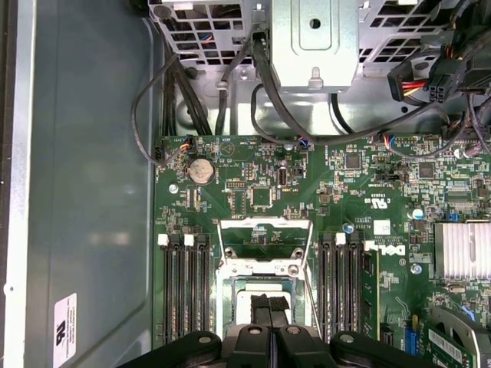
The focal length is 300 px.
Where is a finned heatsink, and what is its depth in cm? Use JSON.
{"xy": [462, 248], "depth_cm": 22.6}
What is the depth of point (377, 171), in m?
0.24
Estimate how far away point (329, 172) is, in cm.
24.5
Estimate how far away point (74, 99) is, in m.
0.15
